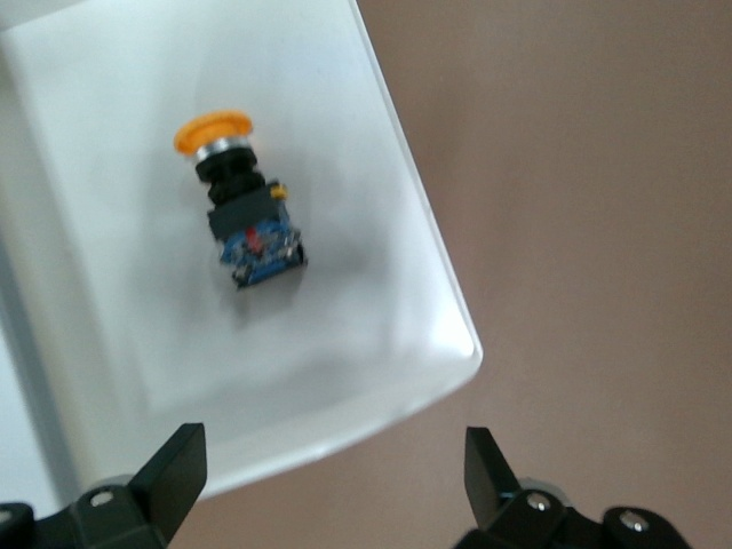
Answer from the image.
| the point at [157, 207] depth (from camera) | 0.240 m. |
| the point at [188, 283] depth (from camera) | 0.239 m. |
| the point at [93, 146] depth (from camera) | 0.243 m. |
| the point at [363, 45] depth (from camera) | 0.239 m. |
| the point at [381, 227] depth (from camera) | 0.236 m. |
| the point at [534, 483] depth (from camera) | 0.421 m. |
